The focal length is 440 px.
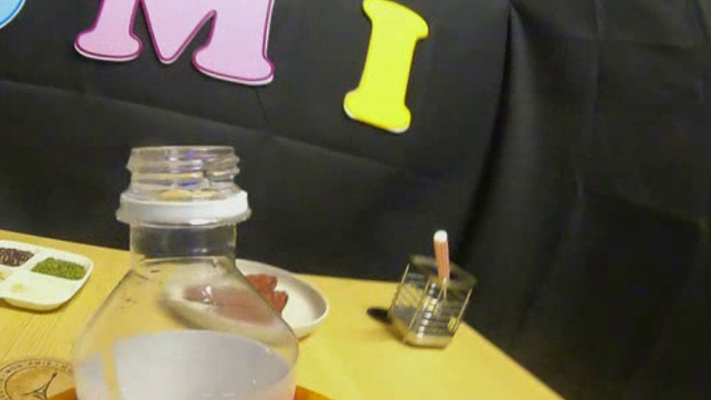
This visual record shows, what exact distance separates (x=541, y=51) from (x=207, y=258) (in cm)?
104.0

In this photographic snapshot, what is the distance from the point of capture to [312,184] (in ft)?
2.510

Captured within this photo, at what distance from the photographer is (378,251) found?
0.863 m

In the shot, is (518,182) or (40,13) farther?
(518,182)

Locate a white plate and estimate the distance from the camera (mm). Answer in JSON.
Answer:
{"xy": [302, 295], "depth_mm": 522}

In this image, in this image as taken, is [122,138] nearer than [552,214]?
Yes

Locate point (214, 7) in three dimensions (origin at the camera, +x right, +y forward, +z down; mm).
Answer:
(-204, 629, -368)

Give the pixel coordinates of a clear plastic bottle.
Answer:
[185, 387]

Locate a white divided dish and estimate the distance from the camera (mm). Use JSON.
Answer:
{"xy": [16, 273], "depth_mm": 297}

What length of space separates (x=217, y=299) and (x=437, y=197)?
33.00 inches

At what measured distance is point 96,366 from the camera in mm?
83

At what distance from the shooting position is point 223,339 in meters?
0.093

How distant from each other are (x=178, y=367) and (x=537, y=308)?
872 mm

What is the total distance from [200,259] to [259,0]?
0.703m

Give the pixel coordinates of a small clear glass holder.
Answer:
[432, 300]

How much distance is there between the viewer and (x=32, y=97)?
20.31 inches

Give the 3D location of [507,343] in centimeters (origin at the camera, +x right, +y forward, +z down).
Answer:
(34.3, 83.9, 32.4)

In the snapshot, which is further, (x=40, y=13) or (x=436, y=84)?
(x=436, y=84)

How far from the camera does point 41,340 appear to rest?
9.27 inches

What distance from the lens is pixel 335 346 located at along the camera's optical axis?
1.430 ft

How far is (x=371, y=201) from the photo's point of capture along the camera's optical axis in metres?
0.830
